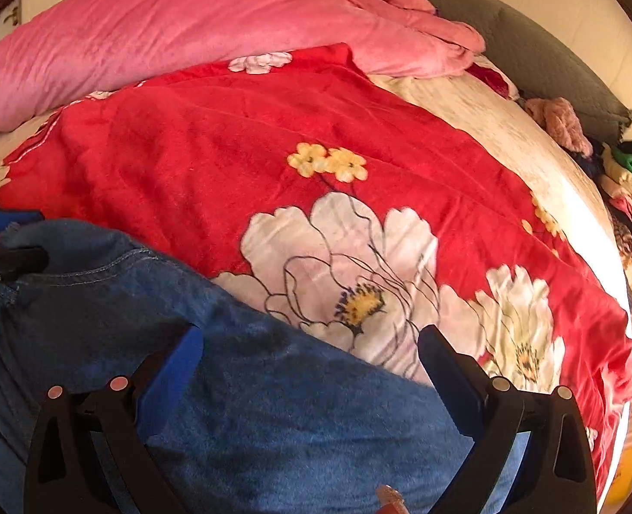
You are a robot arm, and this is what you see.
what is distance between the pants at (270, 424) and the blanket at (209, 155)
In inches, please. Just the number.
6.2
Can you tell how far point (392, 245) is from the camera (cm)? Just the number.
15.2
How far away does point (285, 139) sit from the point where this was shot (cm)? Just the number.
16.1
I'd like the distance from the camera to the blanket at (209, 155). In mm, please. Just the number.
156
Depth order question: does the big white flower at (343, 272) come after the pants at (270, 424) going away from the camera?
Yep
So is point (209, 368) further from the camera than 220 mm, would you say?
Nope
